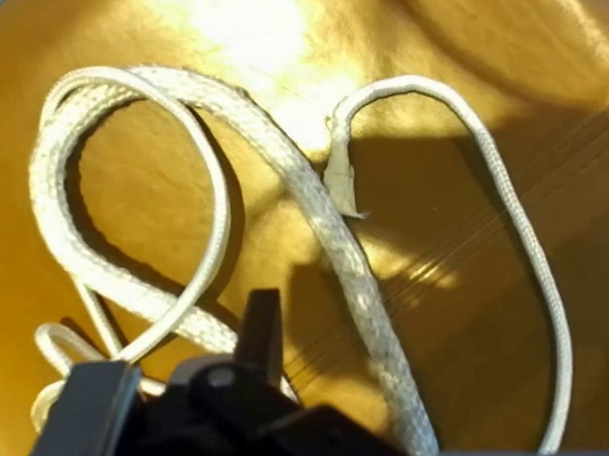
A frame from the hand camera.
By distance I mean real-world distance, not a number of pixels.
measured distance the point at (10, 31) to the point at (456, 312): 237 millimetres
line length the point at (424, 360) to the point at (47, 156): 185 millimetres
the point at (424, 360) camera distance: 278 millimetres
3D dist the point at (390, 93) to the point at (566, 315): 121 millimetres
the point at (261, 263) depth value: 293 millimetres
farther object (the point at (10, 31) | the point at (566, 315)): The point at (10, 31)
